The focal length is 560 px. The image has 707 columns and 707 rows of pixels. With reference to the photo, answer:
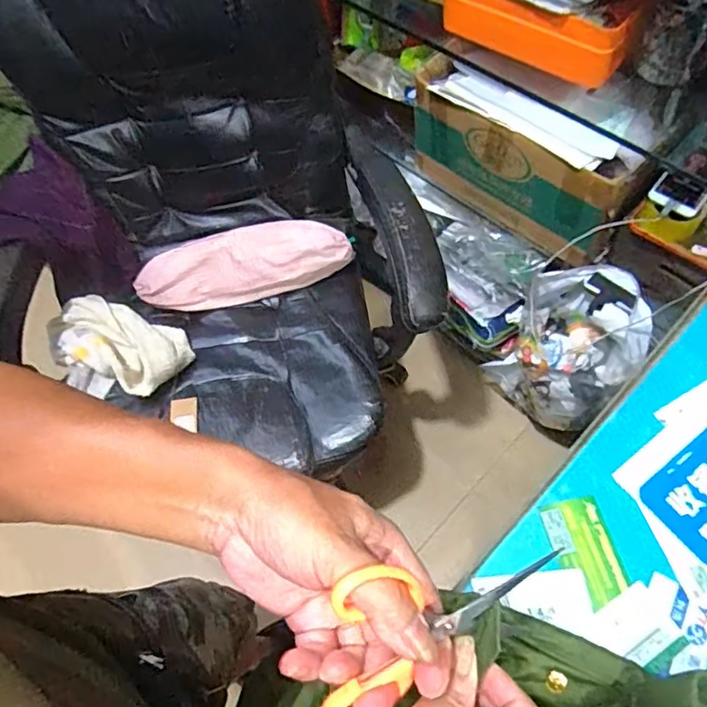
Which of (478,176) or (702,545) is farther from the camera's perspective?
(478,176)

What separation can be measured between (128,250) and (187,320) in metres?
0.179

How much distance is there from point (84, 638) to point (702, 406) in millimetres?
556

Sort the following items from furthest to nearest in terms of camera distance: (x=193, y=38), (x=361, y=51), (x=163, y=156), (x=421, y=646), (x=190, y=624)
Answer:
1. (x=361, y=51)
2. (x=163, y=156)
3. (x=193, y=38)
4. (x=190, y=624)
5. (x=421, y=646)

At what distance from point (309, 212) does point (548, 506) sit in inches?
31.26

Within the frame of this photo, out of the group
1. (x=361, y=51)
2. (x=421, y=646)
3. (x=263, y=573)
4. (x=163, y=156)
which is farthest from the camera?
(x=361, y=51)

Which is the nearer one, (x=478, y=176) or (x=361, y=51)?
(x=478, y=176)

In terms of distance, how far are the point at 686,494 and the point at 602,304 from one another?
58.9cm

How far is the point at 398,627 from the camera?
0.258m

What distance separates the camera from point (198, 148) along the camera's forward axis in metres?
0.982

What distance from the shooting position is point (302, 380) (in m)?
1.006

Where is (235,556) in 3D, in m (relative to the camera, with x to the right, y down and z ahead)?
(-0.061, 0.106, 0.291)

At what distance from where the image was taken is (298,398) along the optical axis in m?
0.992

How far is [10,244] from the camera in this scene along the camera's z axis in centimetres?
94.8

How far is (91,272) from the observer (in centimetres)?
100.9

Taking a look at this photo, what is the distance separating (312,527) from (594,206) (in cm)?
82.4

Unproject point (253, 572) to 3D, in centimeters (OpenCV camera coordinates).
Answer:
(-5.2, 11.4, 29.2)

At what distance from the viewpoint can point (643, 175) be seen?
34.47 inches

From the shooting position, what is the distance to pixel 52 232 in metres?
0.969

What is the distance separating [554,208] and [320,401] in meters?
0.533

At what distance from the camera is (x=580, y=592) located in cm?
45.1

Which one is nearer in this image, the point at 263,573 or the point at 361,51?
the point at 263,573

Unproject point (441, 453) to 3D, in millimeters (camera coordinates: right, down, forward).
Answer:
(221, 251, 1402)
